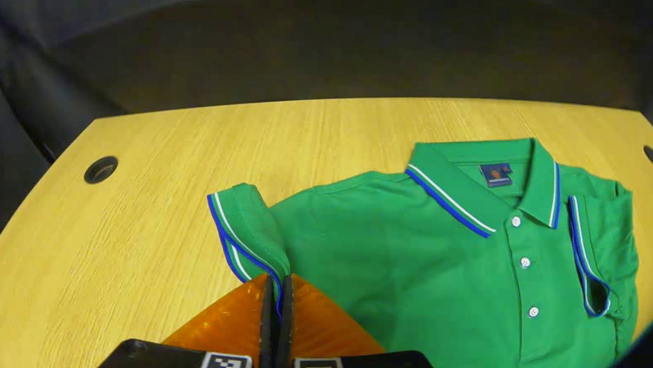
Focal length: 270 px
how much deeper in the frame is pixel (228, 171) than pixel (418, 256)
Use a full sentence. The additional distance from the camera to pixel (228, 171), beyond pixel (418, 256), is 67 millimetres.
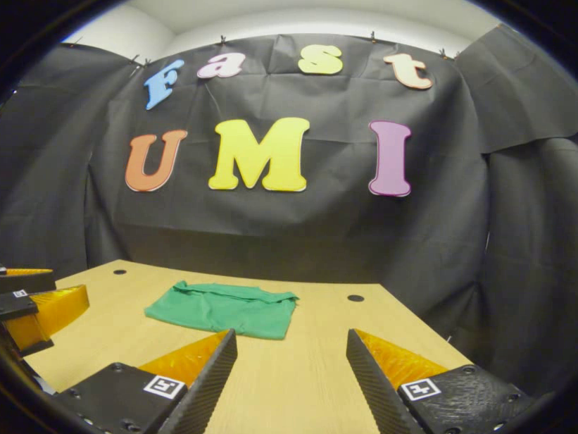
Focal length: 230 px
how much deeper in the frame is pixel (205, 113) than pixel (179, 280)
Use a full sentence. The additional distance from the camera to pixel (205, 113), beyond pixel (179, 280), is 139 millimetres.
